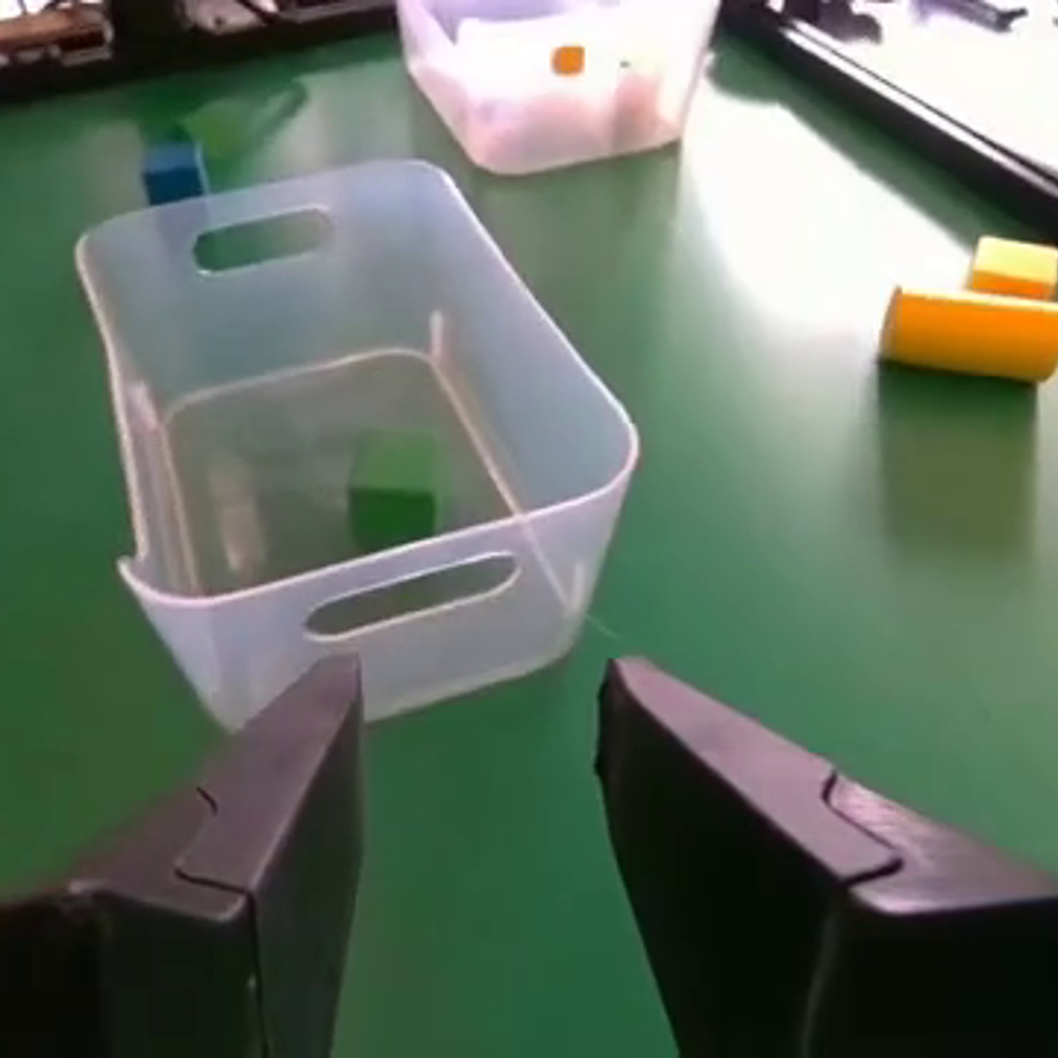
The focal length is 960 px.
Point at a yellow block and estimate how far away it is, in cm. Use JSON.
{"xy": [968, 333], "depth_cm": 36.8}
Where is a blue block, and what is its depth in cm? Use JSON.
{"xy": [171, 163], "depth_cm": 49.0}
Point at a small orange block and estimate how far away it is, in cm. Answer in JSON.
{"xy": [571, 57], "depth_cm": 47.9}
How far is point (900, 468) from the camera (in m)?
0.354
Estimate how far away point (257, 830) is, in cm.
6.6
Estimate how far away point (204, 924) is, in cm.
5.0
